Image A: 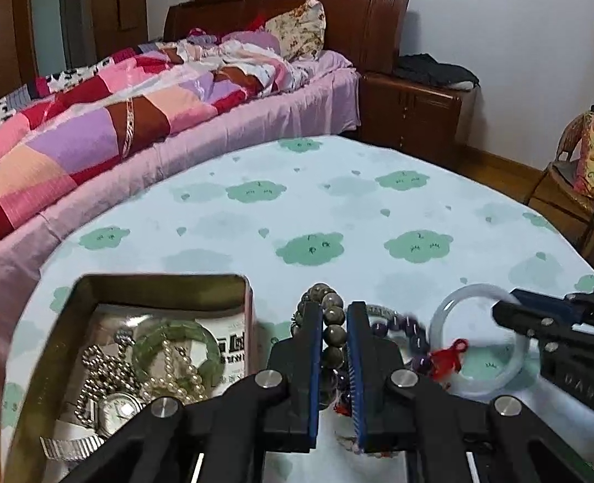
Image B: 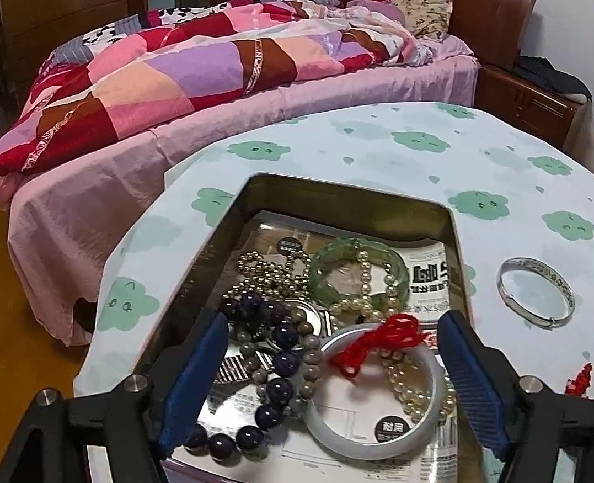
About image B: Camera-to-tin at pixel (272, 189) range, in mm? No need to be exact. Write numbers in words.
two hundred forty-nine millimetres
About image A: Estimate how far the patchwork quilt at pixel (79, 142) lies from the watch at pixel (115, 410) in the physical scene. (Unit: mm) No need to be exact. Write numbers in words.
seven hundred ninety-three millimetres
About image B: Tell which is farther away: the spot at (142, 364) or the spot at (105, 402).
the spot at (142, 364)
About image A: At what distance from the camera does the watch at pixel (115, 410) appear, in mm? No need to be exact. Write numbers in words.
one hundred eighty millimetres
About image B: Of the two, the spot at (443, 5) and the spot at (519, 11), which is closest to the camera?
the spot at (519, 11)
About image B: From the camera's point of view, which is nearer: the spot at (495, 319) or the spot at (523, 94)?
the spot at (495, 319)
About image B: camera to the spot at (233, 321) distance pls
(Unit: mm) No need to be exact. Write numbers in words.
one hundred eighty-three millimetres
